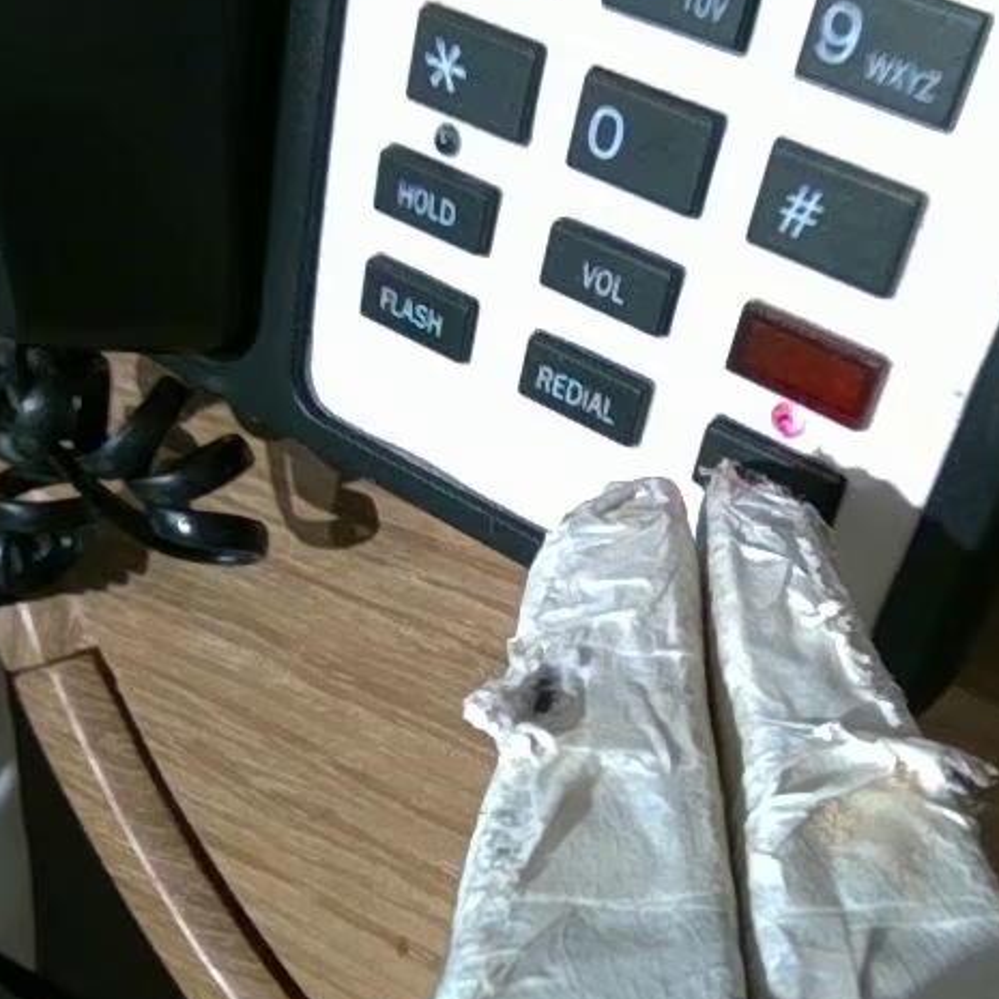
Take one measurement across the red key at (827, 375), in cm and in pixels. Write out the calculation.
True span ≈ 1.4 cm
Edges: (737, 333), (877, 398)
Span in pixels = √((877 − 737)² + (398 − 333)²) = 154 px
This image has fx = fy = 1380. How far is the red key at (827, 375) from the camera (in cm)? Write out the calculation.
Distance = focal length × true span / span in pixels = 1380 × 1.4 / 154 = 12.5 cm
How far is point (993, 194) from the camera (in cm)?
10.9
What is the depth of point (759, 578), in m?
0.10
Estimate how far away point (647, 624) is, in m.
0.10
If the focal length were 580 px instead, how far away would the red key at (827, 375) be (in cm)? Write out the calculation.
Distance = focal length × true span / span in pixels = 580 × 1.4 / 154 = 5.3 cm
